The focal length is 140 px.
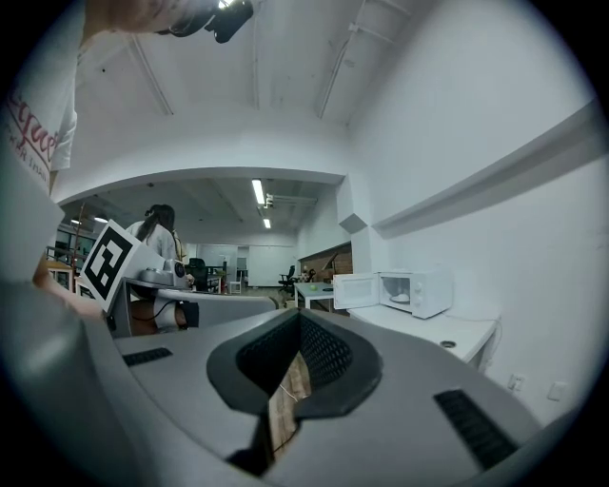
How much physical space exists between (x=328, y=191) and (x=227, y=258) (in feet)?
16.019

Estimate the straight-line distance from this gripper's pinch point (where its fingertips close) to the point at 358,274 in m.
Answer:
1.017

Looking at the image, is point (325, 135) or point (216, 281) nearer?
point (325, 135)

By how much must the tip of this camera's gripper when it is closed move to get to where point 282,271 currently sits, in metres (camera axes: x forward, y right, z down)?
(5.786, -0.832, 1.313)

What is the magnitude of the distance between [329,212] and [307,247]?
6.746 ft

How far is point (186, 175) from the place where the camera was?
4.666ft

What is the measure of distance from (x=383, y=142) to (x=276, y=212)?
173.10 inches

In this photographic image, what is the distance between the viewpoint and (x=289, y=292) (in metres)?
4.156

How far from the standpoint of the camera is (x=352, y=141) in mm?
1742

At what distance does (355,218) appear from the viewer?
1490mm

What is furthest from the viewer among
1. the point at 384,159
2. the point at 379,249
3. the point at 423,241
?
the point at 379,249

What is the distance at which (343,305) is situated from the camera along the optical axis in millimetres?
953

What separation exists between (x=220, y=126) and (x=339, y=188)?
6.069ft

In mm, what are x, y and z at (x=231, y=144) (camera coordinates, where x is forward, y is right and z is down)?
(1469, -859, -1157)

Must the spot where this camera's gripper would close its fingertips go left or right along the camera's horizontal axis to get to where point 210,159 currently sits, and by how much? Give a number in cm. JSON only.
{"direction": "left", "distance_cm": 105.6}

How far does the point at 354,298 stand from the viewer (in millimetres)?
971

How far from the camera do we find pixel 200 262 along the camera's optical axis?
2.306m

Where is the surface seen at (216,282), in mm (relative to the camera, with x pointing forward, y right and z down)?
(4259, -2838, 1463)

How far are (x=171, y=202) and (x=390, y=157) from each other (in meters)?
6.528

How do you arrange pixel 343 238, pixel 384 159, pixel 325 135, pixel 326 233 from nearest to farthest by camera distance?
pixel 384 159 → pixel 325 135 → pixel 343 238 → pixel 326 233

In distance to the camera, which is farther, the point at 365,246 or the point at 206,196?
the point at 206,196

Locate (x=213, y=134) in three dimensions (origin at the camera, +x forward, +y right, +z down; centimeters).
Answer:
(145.9, -115.3, -136.1)

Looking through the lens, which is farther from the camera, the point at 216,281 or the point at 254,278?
the point at 254,278

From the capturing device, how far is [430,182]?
0.729 metres

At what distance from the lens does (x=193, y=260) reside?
229.9cm

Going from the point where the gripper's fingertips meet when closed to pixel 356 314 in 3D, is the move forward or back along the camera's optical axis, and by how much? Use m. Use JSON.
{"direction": "forward", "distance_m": 0.747}

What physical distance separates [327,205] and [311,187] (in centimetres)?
105.4
